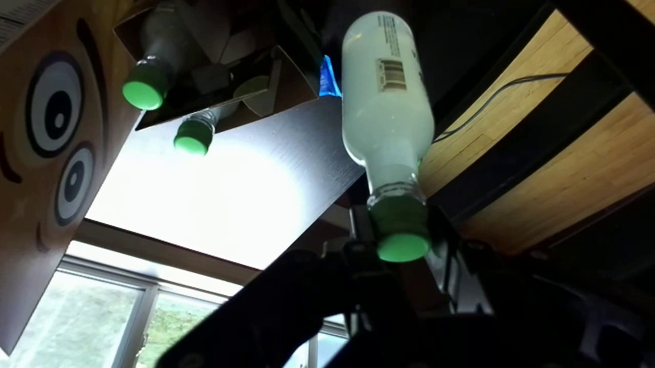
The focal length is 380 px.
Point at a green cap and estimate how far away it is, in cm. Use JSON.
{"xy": [146, 83], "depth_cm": 23.8}
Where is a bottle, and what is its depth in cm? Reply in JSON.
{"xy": [387, 132], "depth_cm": 18.5}
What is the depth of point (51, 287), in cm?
113.3
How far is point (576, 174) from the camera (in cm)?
157.2
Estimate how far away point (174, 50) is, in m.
0.266
